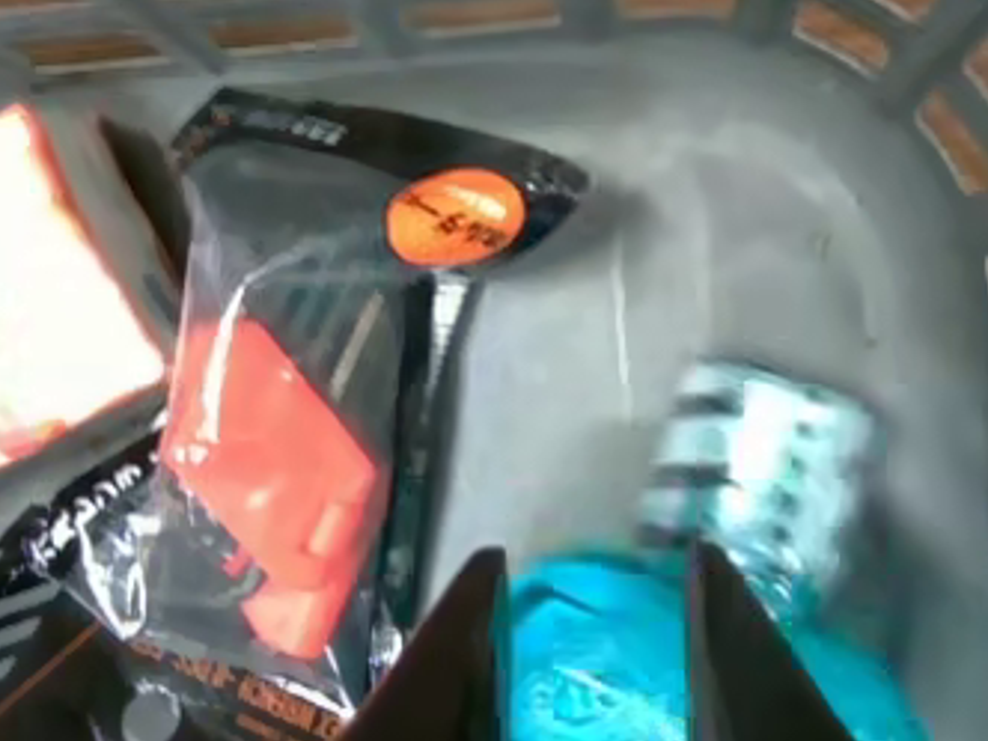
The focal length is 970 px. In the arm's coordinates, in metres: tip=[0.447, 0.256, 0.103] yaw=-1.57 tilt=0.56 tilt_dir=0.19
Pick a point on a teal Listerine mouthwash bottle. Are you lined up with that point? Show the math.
Teal Listerine mouthwash bottle: at (769, 435)
Where the gripper would land: (646, 485)
Error right in the picture: about 0.022 m
Error up in the picture: about 0.010 m
Picture right, in the arm's axes = (cos(yaw), sin(yaw)) = (cos(-1.57), sin(-1.57)) = (0.001, -1.000)
Picture up, in the arm's axes = (-sin(yaw), cos(yaw)) = (1.000, 0.001)
Move = error right * picture right + error up * picture up = 0.022 * (0.001, -1.000) + 0.010 * (1.000, 0.001) = (0.010, -0.022) m
Goal = tip + move = (0.447, 0.256) + (0.010, -0.022) = (0.457, 0.234) m
Length of the move = sqrt(0.010^2 + (-0.022)^2) = 0.024 m
Lined up (within 0.02 m)? 0.024 >= 0.02, so no
